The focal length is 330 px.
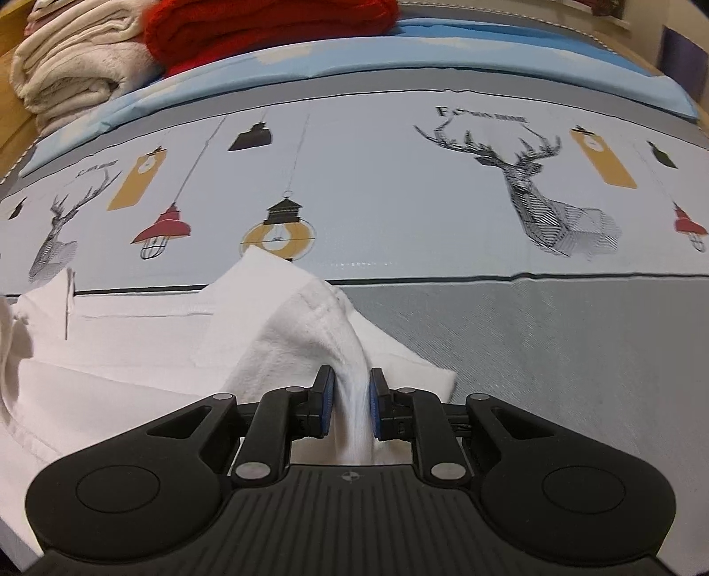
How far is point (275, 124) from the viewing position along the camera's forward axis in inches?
15.11

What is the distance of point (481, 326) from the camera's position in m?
0.212

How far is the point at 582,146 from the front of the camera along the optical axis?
31.6 cm

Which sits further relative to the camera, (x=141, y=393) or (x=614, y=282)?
(x=614, y=282)

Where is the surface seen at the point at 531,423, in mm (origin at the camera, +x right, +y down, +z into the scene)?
(46, 32, 72)

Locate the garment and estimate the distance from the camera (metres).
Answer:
(155,354), 0.220 metres

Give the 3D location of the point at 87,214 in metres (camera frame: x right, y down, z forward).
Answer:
(-0.373, -0.118, 0.348)

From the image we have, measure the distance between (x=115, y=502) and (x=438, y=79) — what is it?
22.31 inches

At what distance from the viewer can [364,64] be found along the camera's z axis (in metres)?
0.455

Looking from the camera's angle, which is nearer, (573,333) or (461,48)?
(573,333)

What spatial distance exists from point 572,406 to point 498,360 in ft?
0.208

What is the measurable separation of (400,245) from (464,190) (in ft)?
0.303

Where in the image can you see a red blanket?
[265,22]

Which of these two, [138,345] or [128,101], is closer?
[138,345]

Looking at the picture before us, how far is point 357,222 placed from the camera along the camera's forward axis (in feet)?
0.895

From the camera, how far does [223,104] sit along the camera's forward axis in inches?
17.82

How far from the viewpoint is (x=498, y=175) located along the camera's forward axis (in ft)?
0.955

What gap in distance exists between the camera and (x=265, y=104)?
428 mm

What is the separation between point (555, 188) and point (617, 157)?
165mm
